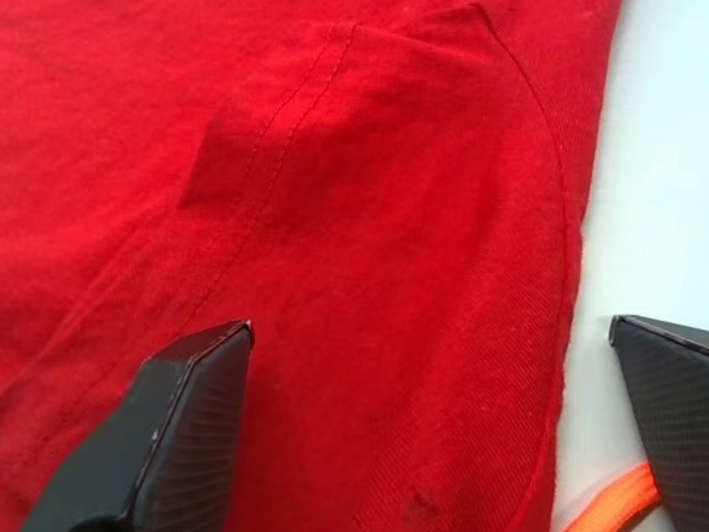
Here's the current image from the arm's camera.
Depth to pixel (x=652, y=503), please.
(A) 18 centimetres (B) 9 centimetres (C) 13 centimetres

(B)

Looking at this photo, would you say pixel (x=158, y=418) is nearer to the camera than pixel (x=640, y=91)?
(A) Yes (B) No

(A)

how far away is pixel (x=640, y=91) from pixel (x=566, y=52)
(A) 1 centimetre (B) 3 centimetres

(B)

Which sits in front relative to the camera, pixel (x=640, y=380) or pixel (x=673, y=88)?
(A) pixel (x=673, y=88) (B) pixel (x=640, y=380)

(B)

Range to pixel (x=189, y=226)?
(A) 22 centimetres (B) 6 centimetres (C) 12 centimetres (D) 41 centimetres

(C)

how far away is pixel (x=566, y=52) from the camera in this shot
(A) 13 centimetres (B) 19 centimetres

(A)

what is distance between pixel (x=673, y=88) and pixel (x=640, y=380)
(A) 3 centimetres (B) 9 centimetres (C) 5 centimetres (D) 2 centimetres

(B)

